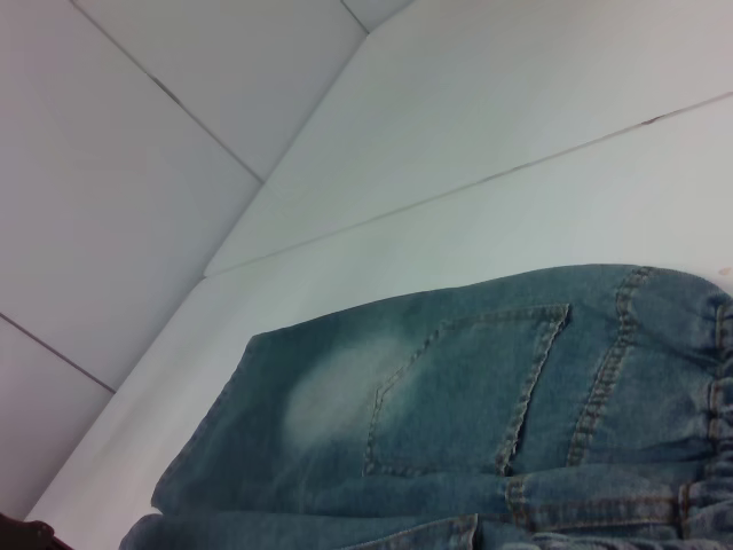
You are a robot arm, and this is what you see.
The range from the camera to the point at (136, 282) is 97 centimeters.
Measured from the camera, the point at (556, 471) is 33 centimeters away.
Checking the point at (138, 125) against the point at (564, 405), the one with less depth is the point at (564, 405).
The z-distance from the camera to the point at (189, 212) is 102 centimeters.
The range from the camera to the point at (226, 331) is 79 centimeters.
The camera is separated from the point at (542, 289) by 43 centimeters.
